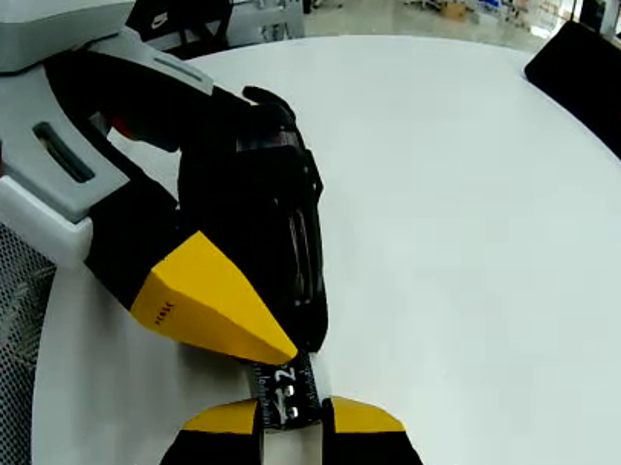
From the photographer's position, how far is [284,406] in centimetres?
10.4

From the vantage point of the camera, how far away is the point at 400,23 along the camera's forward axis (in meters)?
2.55

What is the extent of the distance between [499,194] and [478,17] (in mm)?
4237

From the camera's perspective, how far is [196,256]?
0.09 m

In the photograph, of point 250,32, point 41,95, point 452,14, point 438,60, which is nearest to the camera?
point 41,95

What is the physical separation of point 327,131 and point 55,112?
19.1 cm

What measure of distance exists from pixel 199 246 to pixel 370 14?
3551 mm

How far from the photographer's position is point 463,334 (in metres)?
0.14

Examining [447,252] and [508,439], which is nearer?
[508,439]

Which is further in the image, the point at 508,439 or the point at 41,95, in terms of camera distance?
the point at 508,439

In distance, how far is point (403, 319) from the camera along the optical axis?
0.15 meters

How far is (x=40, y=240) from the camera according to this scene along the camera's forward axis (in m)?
0.07

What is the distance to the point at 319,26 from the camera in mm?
2522

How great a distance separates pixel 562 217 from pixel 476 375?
5.54 inches

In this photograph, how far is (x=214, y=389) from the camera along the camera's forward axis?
0.13m

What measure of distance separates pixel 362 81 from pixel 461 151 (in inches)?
5.34

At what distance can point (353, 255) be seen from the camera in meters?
0.17

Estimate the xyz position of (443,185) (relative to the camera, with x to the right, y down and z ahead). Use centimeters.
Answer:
(8.7, -3.1, 19.9)

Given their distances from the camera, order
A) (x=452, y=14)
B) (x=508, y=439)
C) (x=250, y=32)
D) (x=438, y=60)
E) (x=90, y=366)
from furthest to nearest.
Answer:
(x=452, y=14) → (x=250, y=32) → (x=438, y=60) → (x=90, y=366) → (x=508, y=439)

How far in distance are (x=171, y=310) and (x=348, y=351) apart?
86 millimetres

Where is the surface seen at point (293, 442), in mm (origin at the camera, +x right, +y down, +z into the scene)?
(-6, 89, 116)

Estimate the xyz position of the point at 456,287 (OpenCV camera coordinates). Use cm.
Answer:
(7.7, 2.8, 15.5)

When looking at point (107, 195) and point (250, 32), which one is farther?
point (250, 32)
